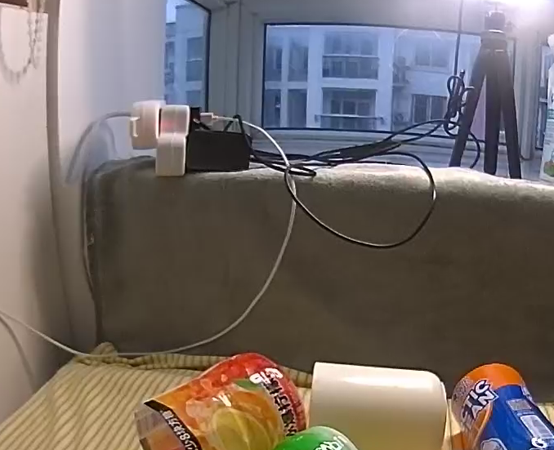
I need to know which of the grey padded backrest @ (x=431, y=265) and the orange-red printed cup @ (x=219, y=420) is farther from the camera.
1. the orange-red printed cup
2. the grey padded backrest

2.

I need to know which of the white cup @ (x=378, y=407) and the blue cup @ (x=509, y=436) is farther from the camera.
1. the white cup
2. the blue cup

1.

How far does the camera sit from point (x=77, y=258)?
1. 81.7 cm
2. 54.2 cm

2.

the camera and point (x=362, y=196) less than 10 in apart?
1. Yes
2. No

2.

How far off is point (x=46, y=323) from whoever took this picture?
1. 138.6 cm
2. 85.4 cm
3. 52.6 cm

3.

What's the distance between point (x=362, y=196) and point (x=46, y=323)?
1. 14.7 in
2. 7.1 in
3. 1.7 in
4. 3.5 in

1.

